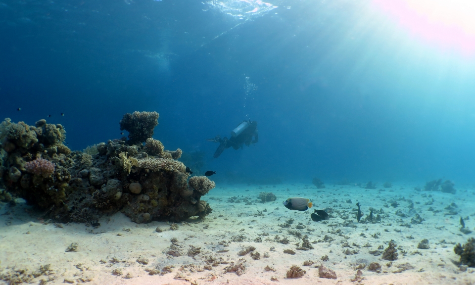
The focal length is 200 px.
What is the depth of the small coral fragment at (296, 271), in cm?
368.9
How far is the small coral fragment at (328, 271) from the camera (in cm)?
371.9
